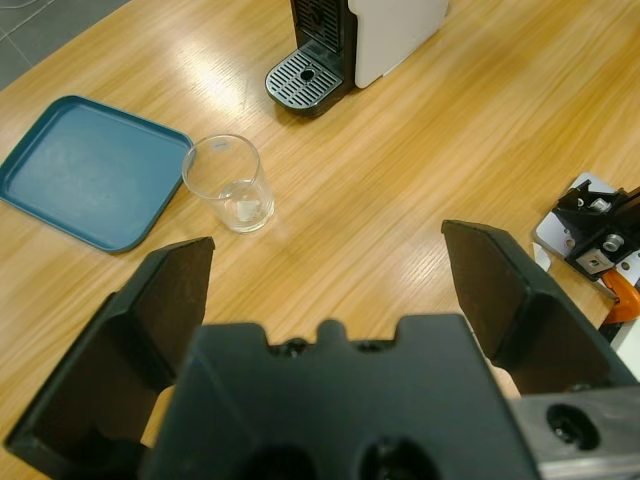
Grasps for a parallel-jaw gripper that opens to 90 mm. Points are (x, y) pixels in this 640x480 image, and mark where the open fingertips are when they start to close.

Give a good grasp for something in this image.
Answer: [[190, 202], [268, 158]]

